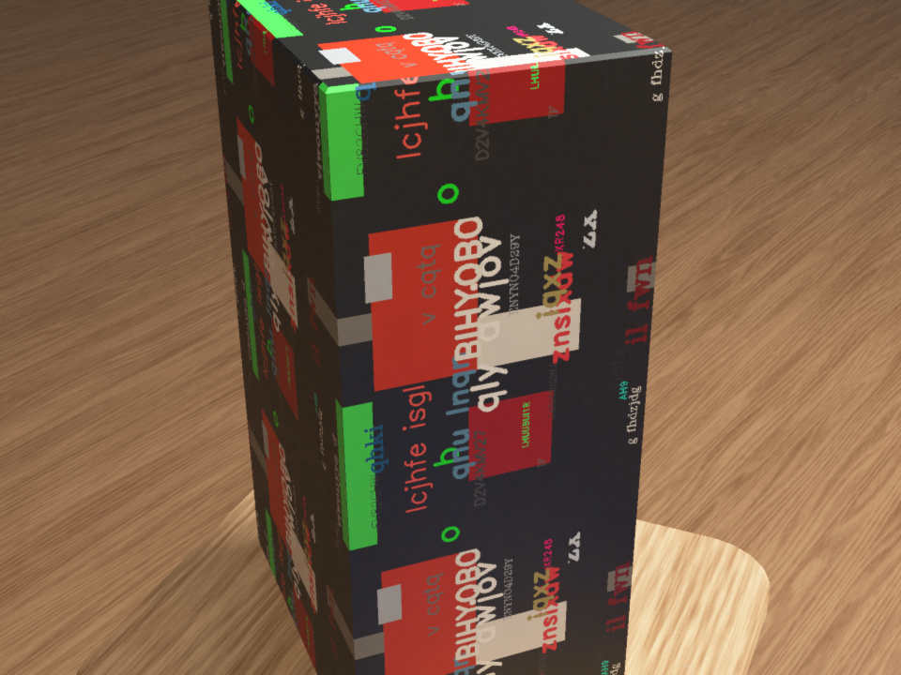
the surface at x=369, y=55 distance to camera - 23 centimeters
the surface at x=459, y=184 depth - 23 centimeters
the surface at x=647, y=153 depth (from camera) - 24 centimeters
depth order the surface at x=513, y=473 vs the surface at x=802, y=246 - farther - the surface at x=802, y=246
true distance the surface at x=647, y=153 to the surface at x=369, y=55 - 6 centimeters
